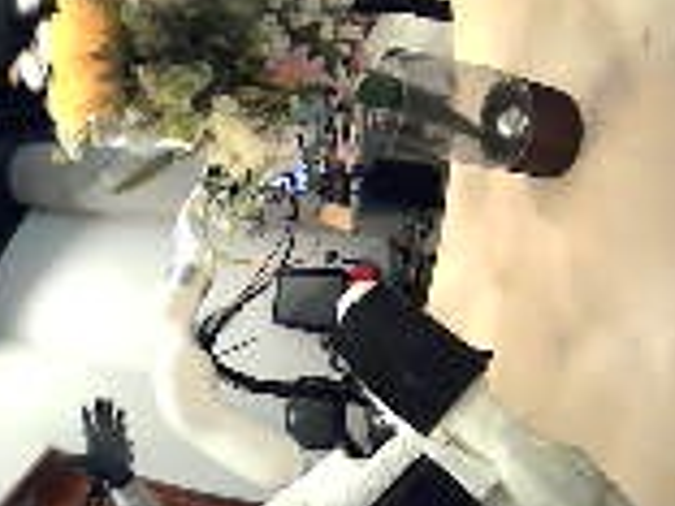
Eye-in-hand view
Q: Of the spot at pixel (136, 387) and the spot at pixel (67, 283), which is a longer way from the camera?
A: spot at pixel (67, 283)
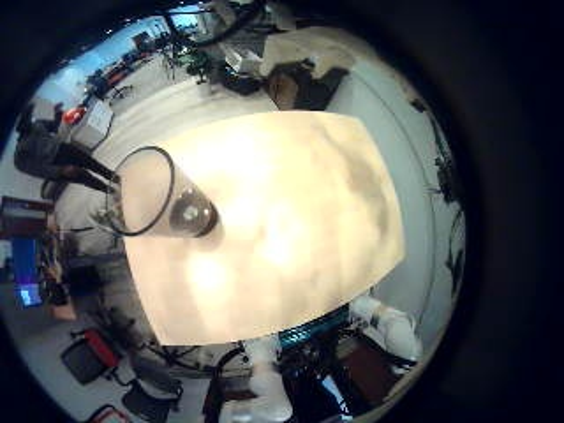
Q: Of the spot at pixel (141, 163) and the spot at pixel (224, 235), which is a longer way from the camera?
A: spot at pixel (224, 235)
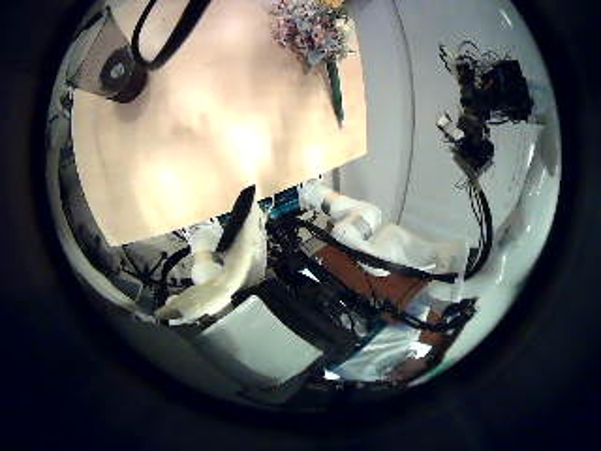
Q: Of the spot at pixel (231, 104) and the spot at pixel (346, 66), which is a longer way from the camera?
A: spot at pixel (346, 66)
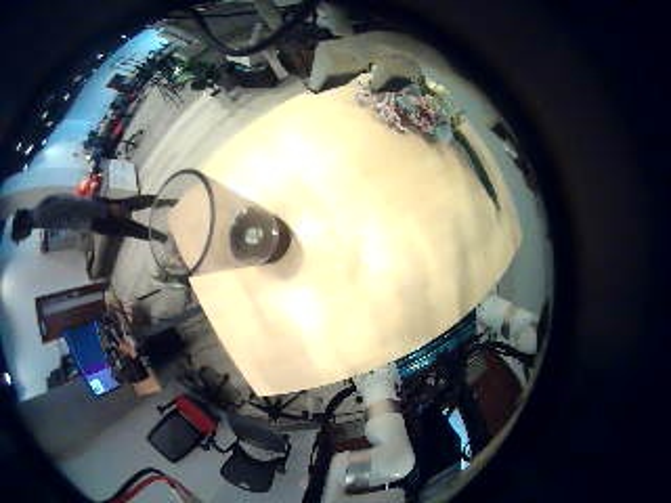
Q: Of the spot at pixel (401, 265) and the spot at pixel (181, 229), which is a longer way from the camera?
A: spot at pixel (401, 265)
